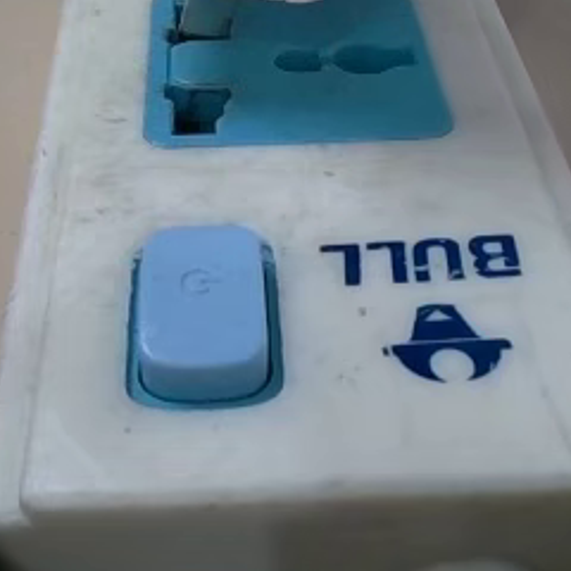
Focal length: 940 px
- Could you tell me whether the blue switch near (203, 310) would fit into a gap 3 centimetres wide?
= yes
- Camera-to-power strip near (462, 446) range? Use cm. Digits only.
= 7.0
